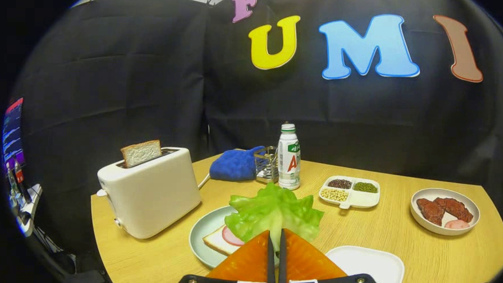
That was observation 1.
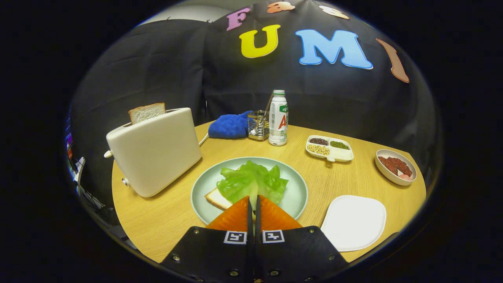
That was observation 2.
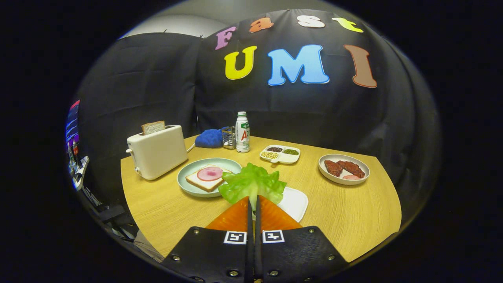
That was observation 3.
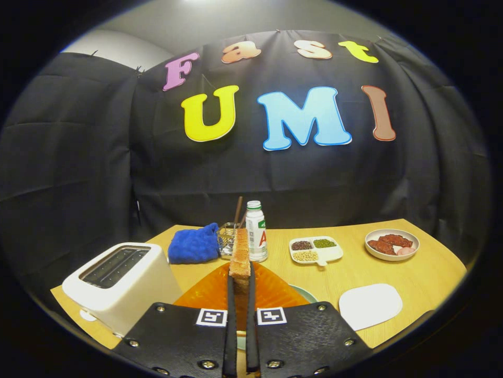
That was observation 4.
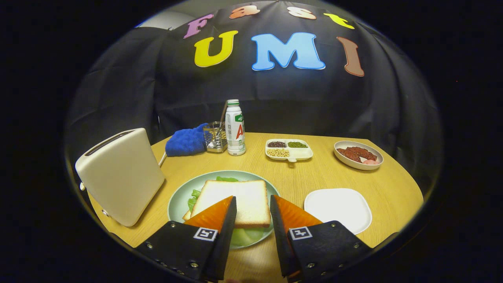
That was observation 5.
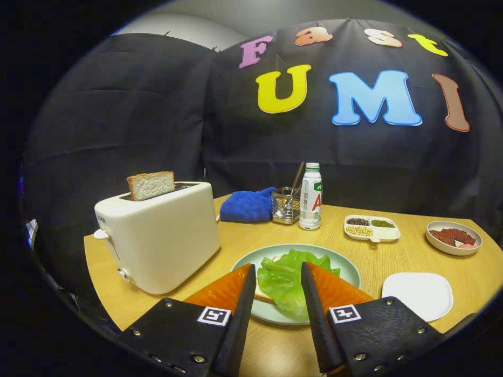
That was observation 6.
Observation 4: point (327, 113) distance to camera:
57.1 centimeters
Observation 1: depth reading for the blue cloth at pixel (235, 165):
61.7 centimeters
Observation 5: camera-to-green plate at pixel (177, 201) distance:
20.0 centimeters
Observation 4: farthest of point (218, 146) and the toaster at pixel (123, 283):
point (218, 146)
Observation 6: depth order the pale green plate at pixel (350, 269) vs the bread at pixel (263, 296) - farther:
the pale green plate
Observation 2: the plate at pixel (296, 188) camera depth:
22.2 centimeters
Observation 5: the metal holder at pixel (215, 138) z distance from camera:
45.6 centimeters
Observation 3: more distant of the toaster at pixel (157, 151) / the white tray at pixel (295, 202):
the toaster
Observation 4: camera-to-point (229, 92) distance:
67.8 centimeters
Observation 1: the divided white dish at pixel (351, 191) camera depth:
42.5 centimeters
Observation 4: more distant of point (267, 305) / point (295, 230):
point (295, 230)
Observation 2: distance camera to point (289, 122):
64.8 centimeters
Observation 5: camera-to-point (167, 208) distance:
19.6 centimeters
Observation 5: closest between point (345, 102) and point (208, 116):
point (345, 102)
